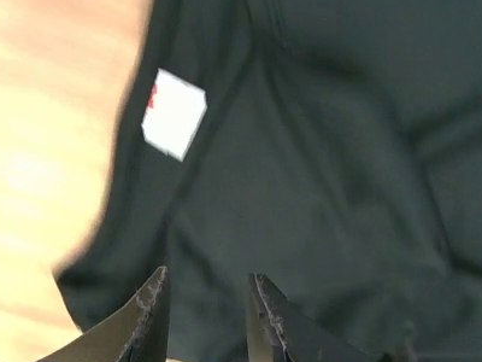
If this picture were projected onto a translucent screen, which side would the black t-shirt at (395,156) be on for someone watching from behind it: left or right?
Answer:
left
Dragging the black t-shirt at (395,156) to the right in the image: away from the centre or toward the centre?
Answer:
away from the centre
